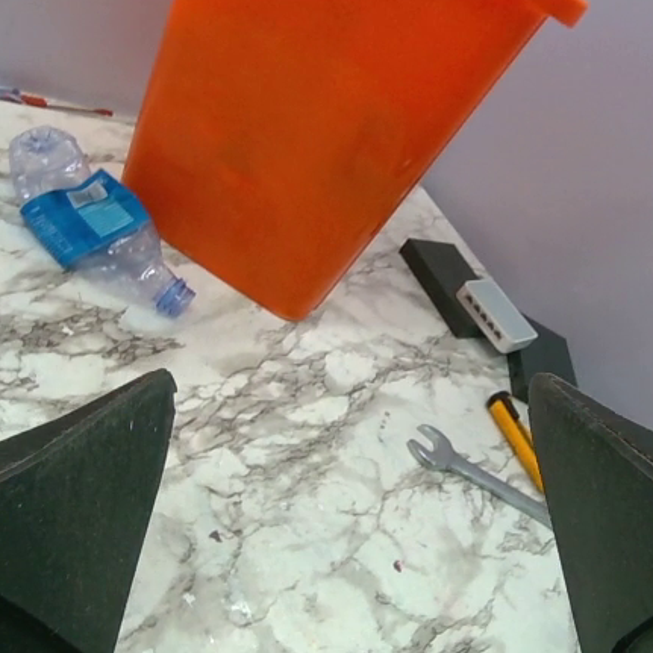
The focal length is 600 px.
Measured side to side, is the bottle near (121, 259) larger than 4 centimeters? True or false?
true
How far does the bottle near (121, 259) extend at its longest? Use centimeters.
20.3
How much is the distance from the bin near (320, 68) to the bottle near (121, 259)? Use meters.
0.240
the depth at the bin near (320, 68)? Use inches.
17.9
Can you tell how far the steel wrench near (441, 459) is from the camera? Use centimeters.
58.6
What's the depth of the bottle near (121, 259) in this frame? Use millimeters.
522
